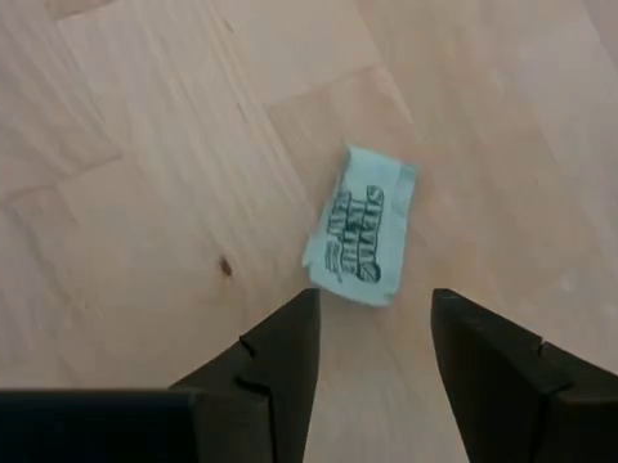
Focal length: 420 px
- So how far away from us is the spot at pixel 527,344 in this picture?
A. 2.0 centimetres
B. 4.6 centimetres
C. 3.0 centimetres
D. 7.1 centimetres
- D.
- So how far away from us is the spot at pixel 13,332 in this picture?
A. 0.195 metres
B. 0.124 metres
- B.
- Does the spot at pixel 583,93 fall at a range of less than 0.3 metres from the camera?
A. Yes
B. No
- A.
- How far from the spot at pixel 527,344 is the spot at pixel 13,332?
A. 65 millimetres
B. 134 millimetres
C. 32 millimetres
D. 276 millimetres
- B.
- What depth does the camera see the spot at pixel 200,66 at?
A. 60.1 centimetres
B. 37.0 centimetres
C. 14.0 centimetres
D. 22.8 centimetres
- C.
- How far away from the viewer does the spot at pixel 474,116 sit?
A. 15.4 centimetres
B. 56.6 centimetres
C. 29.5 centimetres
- A.
